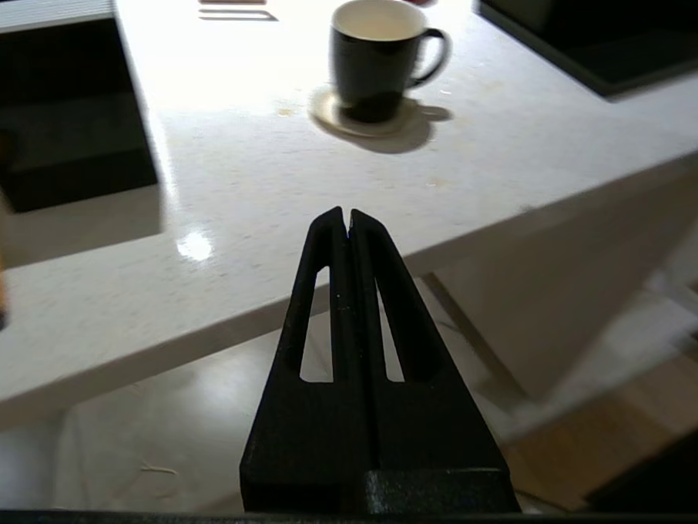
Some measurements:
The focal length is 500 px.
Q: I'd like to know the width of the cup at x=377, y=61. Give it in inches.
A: 3.7 inches
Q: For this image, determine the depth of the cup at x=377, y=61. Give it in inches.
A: 18.0 inches
